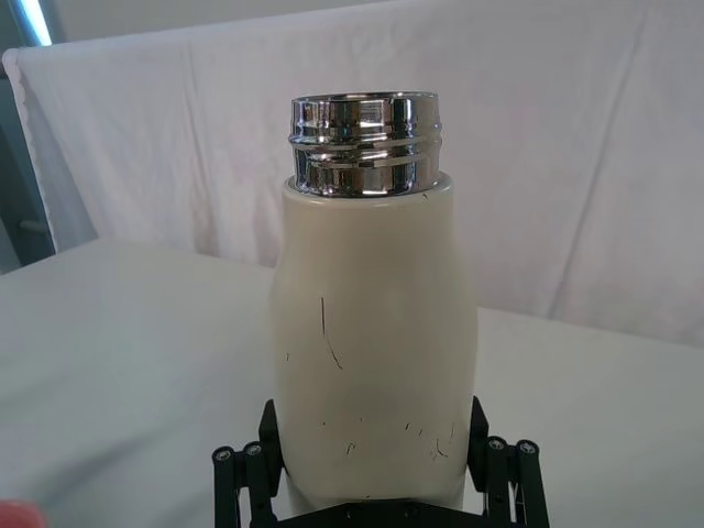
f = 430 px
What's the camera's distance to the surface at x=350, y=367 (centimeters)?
The surface at x=350, y=367 has a depth from the camera of 12 centimeters.
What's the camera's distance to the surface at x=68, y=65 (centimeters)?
The surface at x=68, y=65 has a depth from the camera of 69 centimeters.
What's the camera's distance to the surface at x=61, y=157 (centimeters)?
The surface at x=61, y=157 has a depth from the camera of 80 centimeters.
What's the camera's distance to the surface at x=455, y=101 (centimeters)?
The surface at x=455, y=101 has a depth from the camera of 45 centimeters.
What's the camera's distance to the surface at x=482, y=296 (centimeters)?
The surface at x=482, y=296 has a depth from the camera of 52 centimeters.
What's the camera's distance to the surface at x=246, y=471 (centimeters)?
The surface at x=246, y=471 has a depth from the camera of 15 centimeters.
